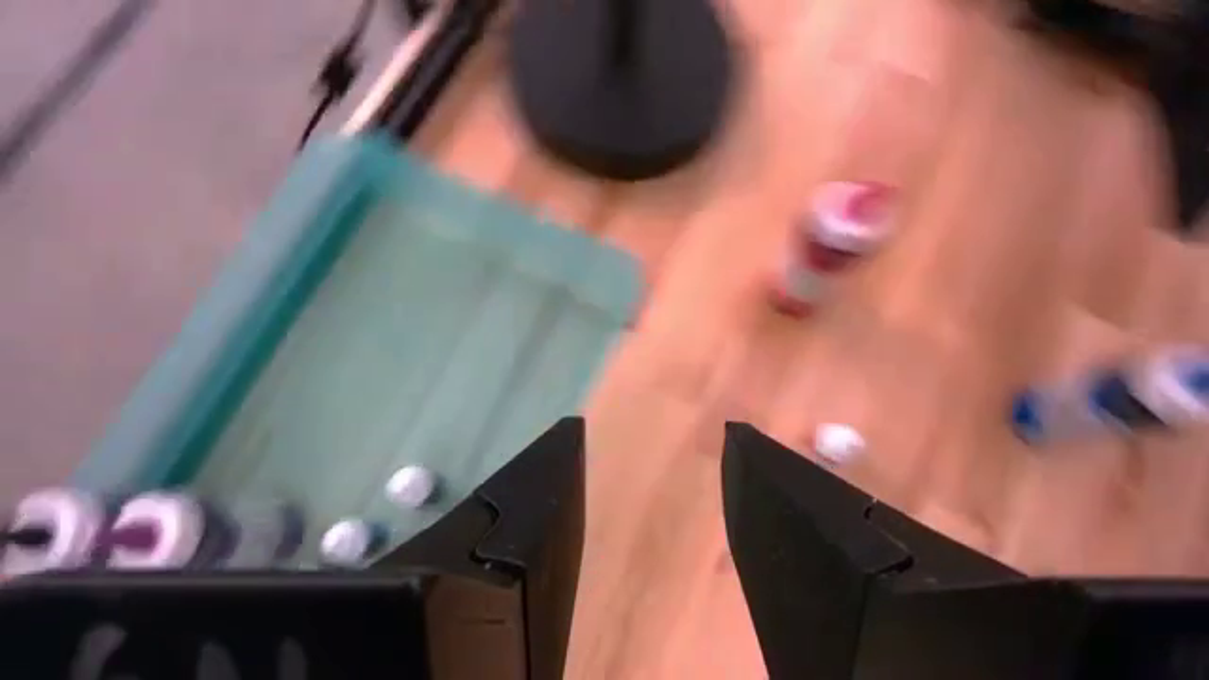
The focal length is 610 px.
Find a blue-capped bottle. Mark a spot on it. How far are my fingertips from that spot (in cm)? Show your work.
Where the fingertips would meet: at (665, 452), depth ≈ 11.0 cm
Blue-capped bottle: at (1143, 395), depth ≈ 25.8 cm
Ahead = object depth − fingertip depth = 25.8 − 11.0 = 14.8 cm
Right of the fingertips ≈ 21.8 cm
Down from the fingertips ≈ 0.2 cm
Total distance = √(ahead² + right² + down²) = √(14.8² + 21.8² + 0.2²) = 26.3 cm
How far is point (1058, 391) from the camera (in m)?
0.309
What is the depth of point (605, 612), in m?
0.308
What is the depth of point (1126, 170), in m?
0.384
